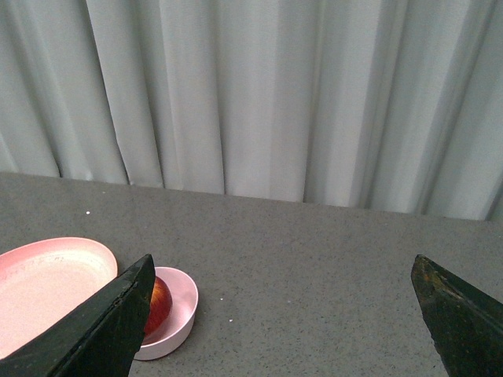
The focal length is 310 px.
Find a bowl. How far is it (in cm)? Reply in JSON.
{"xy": [185, 286], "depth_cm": 43.1}
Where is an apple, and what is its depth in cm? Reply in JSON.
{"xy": [161, 300], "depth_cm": 37.2}
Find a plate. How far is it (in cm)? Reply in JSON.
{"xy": [49, 276], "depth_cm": 48.6}
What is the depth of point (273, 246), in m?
0.55
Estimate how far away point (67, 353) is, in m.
0.06
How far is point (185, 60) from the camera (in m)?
0.55
